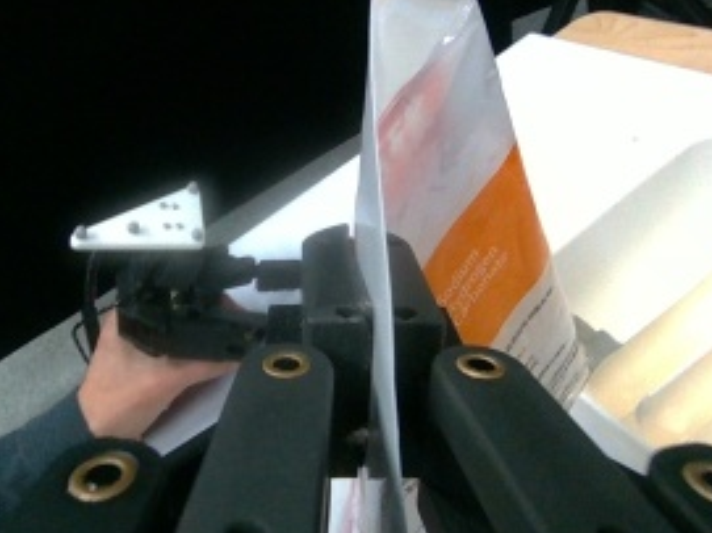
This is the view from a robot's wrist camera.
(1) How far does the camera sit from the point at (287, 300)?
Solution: About 44.7 cm.
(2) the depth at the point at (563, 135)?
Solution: About 47.6 cm.
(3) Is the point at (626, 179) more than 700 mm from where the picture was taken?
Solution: No.
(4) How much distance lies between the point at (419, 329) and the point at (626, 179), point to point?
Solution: About 39.3 cm.
